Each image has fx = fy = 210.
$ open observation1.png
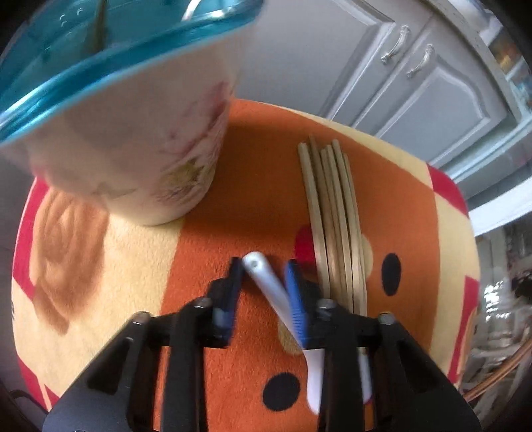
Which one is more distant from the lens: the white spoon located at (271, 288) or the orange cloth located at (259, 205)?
The orange cloth.
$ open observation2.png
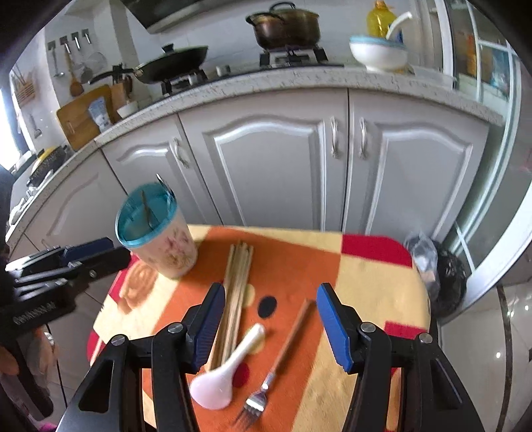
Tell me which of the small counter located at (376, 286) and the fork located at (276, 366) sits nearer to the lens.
The fork.
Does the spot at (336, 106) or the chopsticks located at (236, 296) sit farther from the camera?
The spot at (336, 106).
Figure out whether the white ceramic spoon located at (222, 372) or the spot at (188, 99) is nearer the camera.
The white ceramic spoon located at (222, 372).
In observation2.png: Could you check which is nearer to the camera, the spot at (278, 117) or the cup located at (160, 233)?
The cup located at (160, 233).
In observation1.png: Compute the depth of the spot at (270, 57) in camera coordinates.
About 31.1 cm.
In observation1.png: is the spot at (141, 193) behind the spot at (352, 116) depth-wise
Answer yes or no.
No.
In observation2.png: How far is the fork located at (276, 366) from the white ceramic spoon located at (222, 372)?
About 6.9 cm.
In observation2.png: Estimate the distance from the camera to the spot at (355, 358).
About 5.8 cm.
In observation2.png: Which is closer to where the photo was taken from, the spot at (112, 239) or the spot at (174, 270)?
The spot at (174, 270).
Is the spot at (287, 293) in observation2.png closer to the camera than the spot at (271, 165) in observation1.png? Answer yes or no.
No.
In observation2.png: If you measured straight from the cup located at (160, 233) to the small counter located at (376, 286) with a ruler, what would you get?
About 32.4 cm.
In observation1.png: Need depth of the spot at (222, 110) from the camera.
About 6.7 cm.
